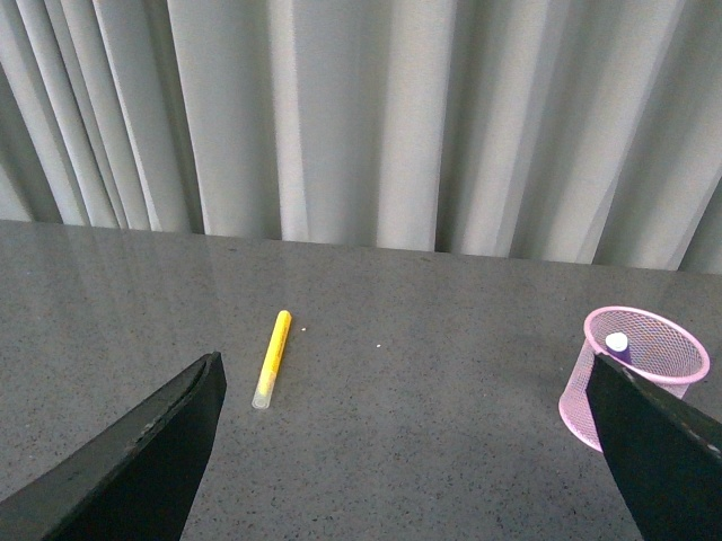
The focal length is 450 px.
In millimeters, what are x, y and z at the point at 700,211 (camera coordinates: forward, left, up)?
(610, -464, 90)

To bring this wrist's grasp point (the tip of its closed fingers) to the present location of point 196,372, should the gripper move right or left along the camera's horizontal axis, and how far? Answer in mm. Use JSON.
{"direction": "left", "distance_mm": 41}

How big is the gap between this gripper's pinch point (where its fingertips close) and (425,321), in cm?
43.4

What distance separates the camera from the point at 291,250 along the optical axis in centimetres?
66.7

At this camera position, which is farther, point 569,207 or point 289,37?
point 569,207

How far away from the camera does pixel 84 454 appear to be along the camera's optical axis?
0.07 m

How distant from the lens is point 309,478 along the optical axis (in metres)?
0.35

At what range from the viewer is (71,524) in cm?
5.6

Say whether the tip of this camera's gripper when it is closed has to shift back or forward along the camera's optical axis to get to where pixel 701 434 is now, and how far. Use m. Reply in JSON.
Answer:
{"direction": "back", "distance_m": 0.029}

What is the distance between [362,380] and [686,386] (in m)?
0.27

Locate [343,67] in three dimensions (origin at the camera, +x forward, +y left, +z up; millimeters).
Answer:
(559, 22, 262)

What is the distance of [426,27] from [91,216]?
1.823ft

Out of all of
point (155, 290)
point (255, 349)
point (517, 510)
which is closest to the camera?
point (517, 510)

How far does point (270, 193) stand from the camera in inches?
27.21

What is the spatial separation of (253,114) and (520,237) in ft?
1.43

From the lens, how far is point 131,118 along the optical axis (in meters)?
0.58

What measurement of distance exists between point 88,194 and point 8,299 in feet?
0.64

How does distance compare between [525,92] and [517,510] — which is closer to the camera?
[517,510]

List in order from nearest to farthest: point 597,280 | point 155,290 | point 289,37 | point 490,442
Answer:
point 490,442 < point 289,37 < point 155,290 < point 597,280

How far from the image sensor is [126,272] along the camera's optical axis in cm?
59.8

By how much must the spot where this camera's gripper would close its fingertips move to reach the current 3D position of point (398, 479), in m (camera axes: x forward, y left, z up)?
(0.252, -0.021, -0.138)

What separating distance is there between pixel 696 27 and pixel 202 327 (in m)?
0.68

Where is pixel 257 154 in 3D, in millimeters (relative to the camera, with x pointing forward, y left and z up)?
(651, 149, 177)

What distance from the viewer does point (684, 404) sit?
0.270ft

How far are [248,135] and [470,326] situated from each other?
39.6 centimetres

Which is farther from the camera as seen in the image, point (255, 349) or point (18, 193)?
point (18, 193)

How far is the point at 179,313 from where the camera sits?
0.53 metres
